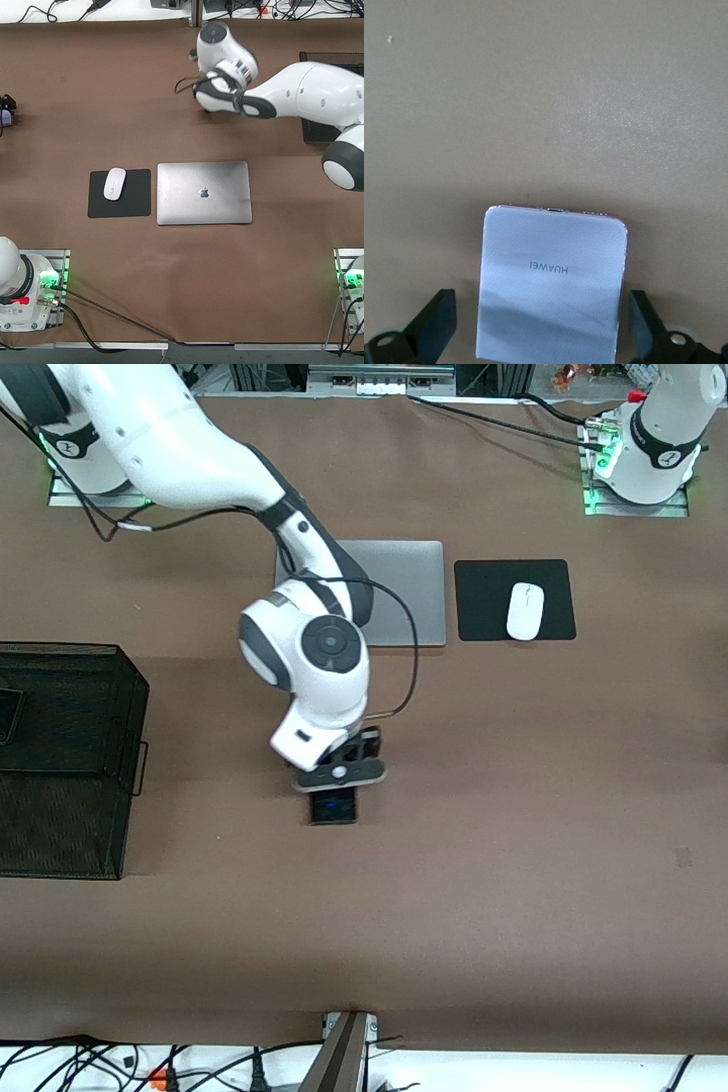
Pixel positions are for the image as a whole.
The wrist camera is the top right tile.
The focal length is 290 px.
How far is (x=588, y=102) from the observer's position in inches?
6.23

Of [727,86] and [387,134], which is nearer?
[727,86]

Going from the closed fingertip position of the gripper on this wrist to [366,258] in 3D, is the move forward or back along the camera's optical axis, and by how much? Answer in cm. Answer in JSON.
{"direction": "forward", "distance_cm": 1.9}

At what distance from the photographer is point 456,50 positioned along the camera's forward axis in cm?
16.9

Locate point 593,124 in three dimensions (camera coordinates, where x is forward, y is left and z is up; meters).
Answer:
(0.158, -0.026, 0.031)

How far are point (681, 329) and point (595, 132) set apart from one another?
0.383 feet

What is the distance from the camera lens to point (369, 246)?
0.597ft

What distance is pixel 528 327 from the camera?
15.0 cm

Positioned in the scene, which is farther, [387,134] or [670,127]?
[387,134]

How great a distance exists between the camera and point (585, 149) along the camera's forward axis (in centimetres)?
15.9

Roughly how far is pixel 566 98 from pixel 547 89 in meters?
0.012

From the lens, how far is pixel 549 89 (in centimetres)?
16.1

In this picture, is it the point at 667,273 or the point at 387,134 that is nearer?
the point at 667,273

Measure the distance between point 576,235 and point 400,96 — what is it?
129mm

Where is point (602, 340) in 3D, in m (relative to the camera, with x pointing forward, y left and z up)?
(0.144, -0.028, -0.079)

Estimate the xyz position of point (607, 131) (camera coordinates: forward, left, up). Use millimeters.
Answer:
(157, -33, 27)

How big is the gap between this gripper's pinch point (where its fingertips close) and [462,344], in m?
0.059

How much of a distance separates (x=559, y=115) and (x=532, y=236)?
67 mm

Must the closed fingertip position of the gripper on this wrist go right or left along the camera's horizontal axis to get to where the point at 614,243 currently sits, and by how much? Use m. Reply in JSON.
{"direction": "right", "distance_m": 0.035}

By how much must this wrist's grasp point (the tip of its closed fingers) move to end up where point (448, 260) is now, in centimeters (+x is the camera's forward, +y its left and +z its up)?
(1.1, 5.5, 1.8)

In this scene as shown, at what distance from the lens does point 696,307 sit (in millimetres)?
153

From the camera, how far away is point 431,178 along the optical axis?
0.174 metres

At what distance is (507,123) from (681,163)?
0.317 feet

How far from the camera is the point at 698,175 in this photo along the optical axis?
15.0 cm

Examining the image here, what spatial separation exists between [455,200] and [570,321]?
0.301 ft
